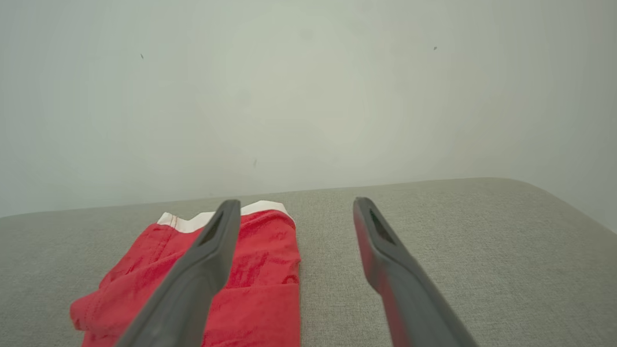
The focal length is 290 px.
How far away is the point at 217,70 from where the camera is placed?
585mm

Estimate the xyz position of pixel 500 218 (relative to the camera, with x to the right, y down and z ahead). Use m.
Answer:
(0.242, 0.056, 0.350)

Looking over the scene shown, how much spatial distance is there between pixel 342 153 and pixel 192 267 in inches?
22.41

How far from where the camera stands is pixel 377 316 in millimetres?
228

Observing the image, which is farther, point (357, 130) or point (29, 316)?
point (357, 130)

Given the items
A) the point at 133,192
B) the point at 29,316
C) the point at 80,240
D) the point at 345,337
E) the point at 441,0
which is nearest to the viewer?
the point at 345,337

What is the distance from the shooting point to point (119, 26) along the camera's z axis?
56.5cm

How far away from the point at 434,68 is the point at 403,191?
28.0cm

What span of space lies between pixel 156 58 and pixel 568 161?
0.901m

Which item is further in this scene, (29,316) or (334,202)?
(334,202)

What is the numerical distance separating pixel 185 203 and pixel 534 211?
1.719ft

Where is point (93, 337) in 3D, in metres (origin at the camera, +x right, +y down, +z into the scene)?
(-0.156, 0.118, 0.188)

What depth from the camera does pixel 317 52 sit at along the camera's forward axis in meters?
0.569

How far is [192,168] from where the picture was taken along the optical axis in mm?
655

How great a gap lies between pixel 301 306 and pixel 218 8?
1.803 ft

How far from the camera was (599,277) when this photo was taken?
0.245 m

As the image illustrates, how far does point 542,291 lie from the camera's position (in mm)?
237

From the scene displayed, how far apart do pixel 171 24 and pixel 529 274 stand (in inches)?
26.80

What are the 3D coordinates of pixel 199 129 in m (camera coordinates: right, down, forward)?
(-0.237, -0.096, 0.625)

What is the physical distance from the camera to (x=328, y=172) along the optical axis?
2.118 ft

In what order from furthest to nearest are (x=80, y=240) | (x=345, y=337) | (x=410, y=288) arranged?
(x=80, y=240) → (x=345, y=337) → (x=410, y=288)

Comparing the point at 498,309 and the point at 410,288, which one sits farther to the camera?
the point at 498,309

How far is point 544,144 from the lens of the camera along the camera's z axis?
0.603m
